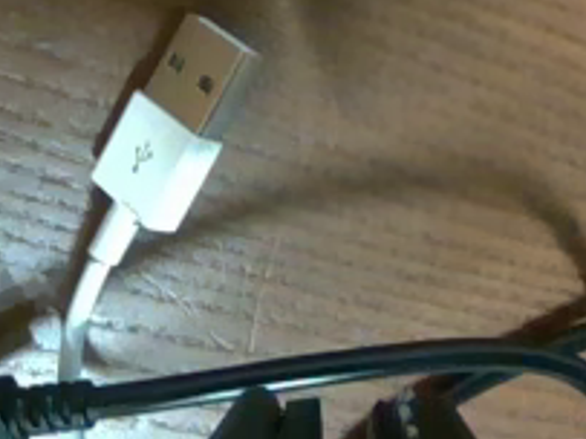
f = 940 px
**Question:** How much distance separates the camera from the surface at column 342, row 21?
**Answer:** Approximately 12.8 centimetres

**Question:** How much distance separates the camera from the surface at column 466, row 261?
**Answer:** Approximately 15.0 centimetres

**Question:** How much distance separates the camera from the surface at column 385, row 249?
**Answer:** Approximately 14.5 centimetres

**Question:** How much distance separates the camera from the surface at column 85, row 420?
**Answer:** Approximately 13.2 centimetres

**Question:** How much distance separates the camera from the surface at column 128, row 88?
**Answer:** Approximately 12.5 centimetres

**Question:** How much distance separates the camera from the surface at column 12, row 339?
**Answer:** Approximately 13.5 centimetres

